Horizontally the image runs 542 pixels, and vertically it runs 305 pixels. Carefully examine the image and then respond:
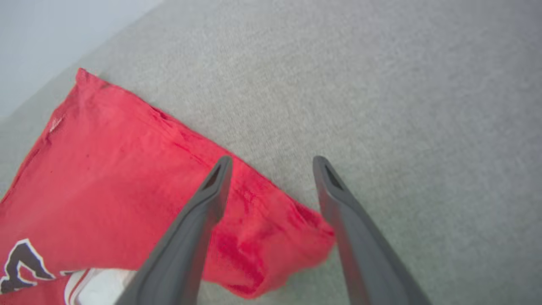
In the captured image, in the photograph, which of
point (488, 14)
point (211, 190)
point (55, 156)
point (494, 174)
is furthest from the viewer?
point (55, 156)

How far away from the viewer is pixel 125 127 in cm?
20.6

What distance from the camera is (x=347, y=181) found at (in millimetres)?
127

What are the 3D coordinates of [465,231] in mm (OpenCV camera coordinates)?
(101, 42, 101)

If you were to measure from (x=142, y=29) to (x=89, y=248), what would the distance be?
0.281m

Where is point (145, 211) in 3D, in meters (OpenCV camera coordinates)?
(-0.097, 0.048, 0.160)

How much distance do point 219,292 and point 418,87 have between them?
183 mm

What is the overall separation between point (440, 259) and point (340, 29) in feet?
0.559

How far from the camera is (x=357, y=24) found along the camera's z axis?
6.46 inches

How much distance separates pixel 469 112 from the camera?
0.117 m

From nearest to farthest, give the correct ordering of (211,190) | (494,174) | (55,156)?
1. (211,190)
2. (494,174)
3. (55,156)

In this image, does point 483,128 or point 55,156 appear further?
point 55,156

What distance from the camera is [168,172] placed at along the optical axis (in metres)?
0.169

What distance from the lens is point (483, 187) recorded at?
104mm

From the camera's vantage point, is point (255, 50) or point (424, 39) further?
point (255, 50)

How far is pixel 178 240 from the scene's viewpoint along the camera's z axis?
0.202 ft

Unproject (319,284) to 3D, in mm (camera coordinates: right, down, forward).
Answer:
(29, 77, 116)

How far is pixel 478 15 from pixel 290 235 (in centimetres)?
20.0

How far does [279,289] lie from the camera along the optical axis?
12.1 cm

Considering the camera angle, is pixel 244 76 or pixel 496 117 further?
pixel 244 76

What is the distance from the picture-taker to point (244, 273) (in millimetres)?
123

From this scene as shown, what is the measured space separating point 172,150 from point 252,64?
0.101 metres

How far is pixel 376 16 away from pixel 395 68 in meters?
0.055
